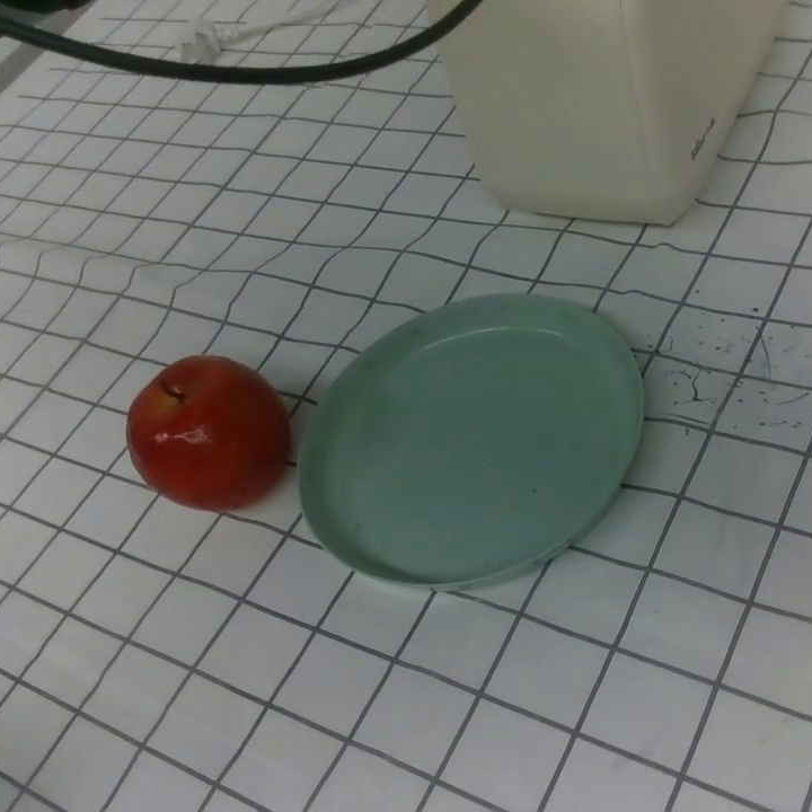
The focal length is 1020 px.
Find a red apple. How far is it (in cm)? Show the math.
Position in the image: (210, 438)
Edges: (153, 379), (266, 492)
Size in pixels = √((266 − 153)² + (492 − 379)²) = 160 px
Actual size ≈ 8.3 cm
Distance = focal length × actual size ÷ size in pixels = 1020 × 8.3 ÷ 160 = 52.9 cm
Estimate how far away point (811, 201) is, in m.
0.58
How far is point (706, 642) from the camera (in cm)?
43.7
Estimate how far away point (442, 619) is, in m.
0.48
